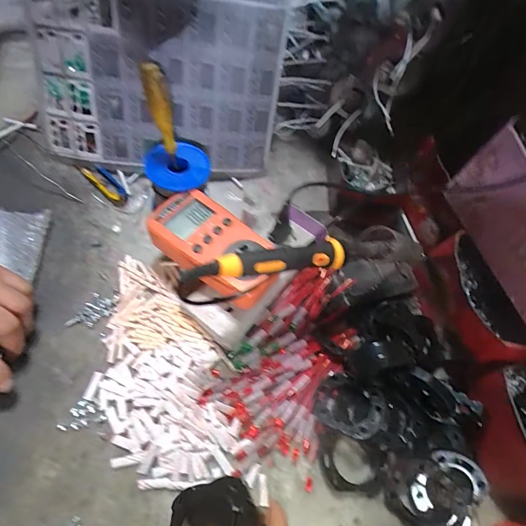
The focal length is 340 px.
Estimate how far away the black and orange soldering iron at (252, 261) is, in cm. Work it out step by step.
Edges: (185, 271), (345, 256)
Physical size across the line of sight ≈ 12.2 cm
Size in the image = √((345 - 185)² + (271 - 256)²) = 161 px
Distance from the camera = focal length × physical size / size in the image = 340 × 12.2 / 161 = 25.8 cm
